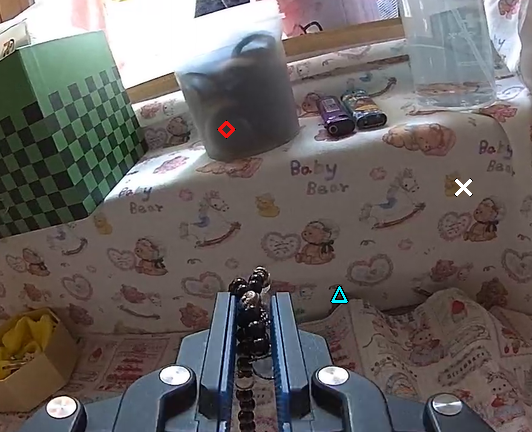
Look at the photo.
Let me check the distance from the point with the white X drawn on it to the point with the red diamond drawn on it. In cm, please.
About 17.5 cm
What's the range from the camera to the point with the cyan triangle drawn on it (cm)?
About 29.3 cm
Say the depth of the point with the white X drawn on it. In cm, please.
About 23.6 cm
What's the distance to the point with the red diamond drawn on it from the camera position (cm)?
About 25.9 cm
